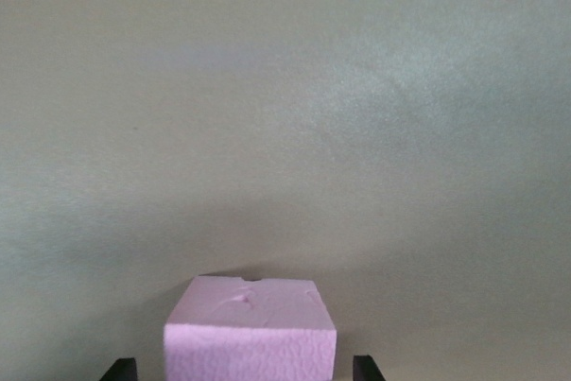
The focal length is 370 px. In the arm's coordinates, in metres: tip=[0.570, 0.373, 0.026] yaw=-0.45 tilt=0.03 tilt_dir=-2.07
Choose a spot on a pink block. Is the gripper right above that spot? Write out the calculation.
Pink block: pixel (250, 345)
Where the gripper would land: (246, 361)
Gap right in the picture ≈ 0.004 m
Gap up in the picture ≈ 0.024 m
Picture right, in the arm's axes = (cos(yaw), sin(yaw)) = (cos(-0.45), sin(-0.45)) = (0.900, -0.435)
Picture up, in the arm's axes = (-sin(yaw), cos(yaw)) = (0.435, 0.900)
Move = gap right × picture right + gap up × picture up = 0.004 × (0.900, -0.435) + 0.024 × (0.435, 0.900) = (0.014, 0.020) m
Target = tip + move = (0.570, 0.373) + (0.014, 0.020) = (0.584, 0.393) m
Length of the move = √(0.014² + 0.020²) = 0.024 m
Lined up (within 0.02 m)? 0.024 ≥ 0.02, so no
